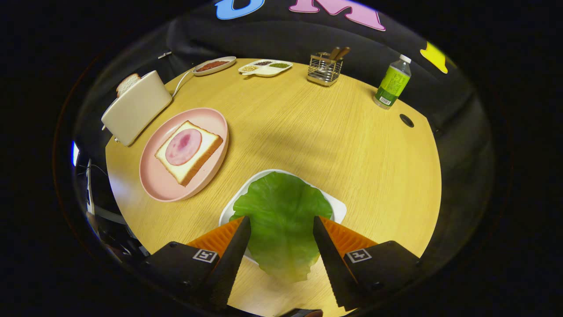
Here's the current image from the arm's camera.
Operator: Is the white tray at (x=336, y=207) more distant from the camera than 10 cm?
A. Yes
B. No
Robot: A
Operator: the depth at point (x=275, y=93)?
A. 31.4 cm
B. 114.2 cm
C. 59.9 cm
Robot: A
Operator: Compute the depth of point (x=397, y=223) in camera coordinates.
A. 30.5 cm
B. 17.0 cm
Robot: B
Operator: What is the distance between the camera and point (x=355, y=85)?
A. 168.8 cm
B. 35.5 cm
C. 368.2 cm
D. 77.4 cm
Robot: B
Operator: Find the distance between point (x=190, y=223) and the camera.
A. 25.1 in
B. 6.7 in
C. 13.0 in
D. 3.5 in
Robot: B
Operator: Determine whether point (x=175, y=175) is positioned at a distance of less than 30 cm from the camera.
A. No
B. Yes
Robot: B
